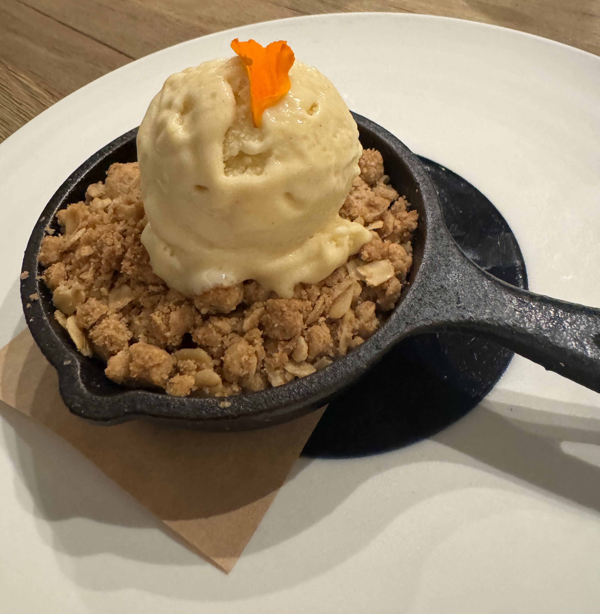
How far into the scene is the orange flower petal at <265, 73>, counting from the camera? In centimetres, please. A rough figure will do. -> 18 cm.
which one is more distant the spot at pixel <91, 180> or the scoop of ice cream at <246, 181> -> The spot at pixel <91, 180>.
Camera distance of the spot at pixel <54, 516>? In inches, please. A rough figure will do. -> 8 in.
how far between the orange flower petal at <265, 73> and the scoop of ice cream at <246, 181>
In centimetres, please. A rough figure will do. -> 3 cm.
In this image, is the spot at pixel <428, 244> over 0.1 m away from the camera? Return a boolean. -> True
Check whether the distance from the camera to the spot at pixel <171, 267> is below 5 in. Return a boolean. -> False
